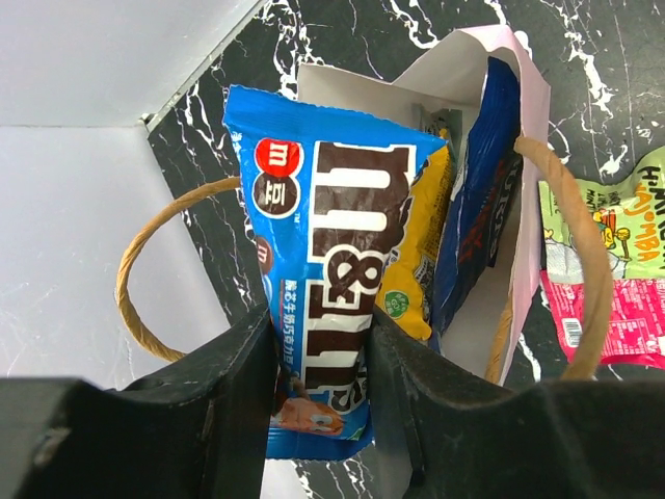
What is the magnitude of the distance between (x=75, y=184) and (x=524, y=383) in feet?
1.764

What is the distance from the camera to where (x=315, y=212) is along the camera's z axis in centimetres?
9.7

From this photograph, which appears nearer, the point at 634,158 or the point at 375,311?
the point at 375,311

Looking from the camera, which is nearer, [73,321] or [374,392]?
[374,392]

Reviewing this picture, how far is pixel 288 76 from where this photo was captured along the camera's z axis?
413 mm

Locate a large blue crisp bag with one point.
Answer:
(478, 198)

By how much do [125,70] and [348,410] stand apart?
481 mm

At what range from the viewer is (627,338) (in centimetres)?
28.7

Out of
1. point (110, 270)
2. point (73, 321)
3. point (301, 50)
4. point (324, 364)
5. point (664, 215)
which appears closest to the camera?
point (324, 364)

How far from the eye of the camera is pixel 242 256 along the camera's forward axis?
0.509m

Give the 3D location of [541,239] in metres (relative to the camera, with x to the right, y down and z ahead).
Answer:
(0.163, -0.009, 0.304)

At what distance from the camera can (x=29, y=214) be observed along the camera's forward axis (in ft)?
1.465

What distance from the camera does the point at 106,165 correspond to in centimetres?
53.5

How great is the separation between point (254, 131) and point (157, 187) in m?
0.527

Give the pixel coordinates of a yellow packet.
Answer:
[416,270]

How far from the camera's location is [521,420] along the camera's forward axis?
0.122ft

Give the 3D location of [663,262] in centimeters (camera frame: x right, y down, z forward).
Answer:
(22.4, 0.7, 26.6)

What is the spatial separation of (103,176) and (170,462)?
0.557m

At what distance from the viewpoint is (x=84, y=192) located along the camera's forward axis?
0.500 metres
